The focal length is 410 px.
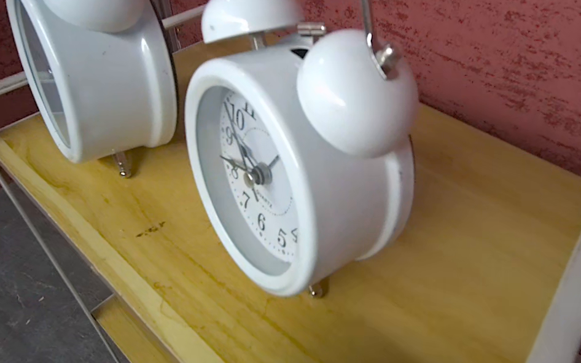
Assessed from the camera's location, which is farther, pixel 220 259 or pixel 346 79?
pixel 220 259

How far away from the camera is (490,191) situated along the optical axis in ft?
0.69

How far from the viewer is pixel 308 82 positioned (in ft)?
0.36

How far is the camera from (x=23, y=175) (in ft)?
0.76

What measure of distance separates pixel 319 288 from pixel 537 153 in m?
0.35

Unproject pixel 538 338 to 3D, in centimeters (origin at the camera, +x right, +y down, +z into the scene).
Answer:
(8.2, 4.8, 13.0)

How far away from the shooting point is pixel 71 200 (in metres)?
0.22

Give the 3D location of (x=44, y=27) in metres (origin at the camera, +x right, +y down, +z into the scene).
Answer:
(-0.093, -0.056, 0.170)

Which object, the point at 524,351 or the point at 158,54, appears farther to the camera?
the point at 158,54

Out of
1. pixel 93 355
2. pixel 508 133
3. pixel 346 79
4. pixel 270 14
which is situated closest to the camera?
pixel 346 79

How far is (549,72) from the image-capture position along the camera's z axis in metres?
0.36

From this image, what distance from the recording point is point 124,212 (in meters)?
0.21

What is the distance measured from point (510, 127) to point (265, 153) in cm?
36.5

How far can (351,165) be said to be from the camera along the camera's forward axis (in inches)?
4.66

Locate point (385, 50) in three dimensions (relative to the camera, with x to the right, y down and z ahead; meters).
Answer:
(0.025, -0.032, 0.106)

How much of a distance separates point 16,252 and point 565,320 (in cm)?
68.2

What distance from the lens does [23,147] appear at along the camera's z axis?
24.7 cm

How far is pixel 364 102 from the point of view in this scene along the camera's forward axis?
107mm

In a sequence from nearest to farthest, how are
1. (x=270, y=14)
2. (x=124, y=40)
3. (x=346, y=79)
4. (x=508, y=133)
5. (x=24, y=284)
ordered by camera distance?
(x=346, y=79)
(x=270, y=14)
(x=124, y=40)
(x=508, y=133)
(x=24, y=284)

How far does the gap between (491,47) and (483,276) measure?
29.5cm

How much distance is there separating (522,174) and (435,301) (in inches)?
3.87

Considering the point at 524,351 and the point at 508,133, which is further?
the point at 508,133

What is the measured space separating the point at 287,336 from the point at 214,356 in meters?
0.03
